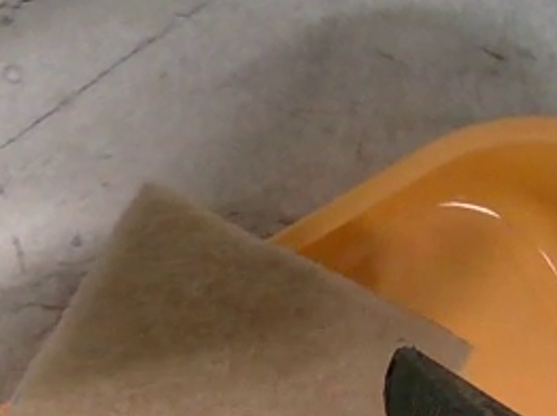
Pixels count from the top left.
What is the distance between the camera and point (156, 83)? [mm]
approx. 254 millimeters
What is the distance between the camera and point (237, 281)? [mm]
approx. 178 millimeters
What is the distance between the camera and point (387, 204)? [mm]
approx. 212 millimeters
What is the distance between the camera and point (349, 374)? [mm]
approx. 200 millimeters
What is the distance between the camera and point (73, 3)? [mm]
approx. 253 millimeters
What is the distance between the camera and point (198, 308)? [mm]
approx. 178 millimeters
